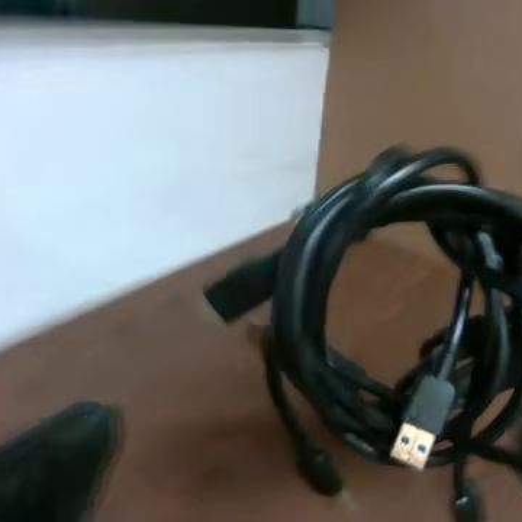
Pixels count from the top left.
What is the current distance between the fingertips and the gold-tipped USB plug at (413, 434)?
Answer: 7.0 centimetres.
